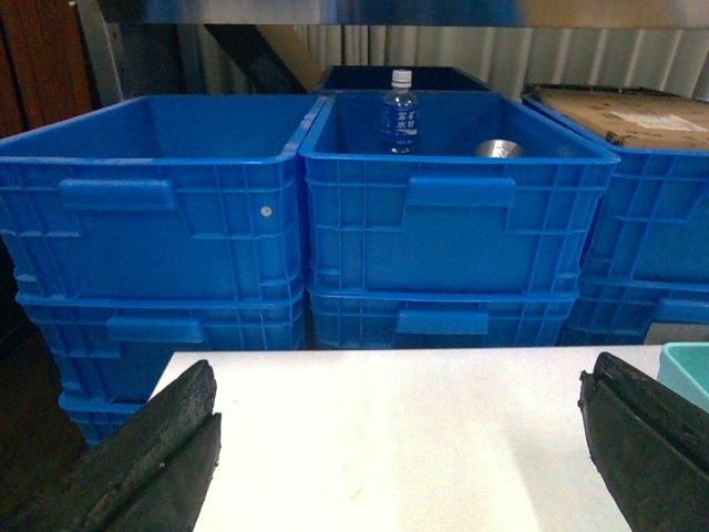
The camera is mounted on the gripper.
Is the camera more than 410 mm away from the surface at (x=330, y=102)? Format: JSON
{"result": true}

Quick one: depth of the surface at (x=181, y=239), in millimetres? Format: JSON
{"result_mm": 442}

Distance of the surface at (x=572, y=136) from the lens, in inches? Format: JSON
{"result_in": 20.4}

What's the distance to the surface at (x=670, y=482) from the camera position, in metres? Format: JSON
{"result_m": 0.079}

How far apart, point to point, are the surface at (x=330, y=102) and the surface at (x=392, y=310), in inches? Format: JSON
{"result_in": 14.8}

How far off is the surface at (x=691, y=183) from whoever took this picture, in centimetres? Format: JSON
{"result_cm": 47.5}

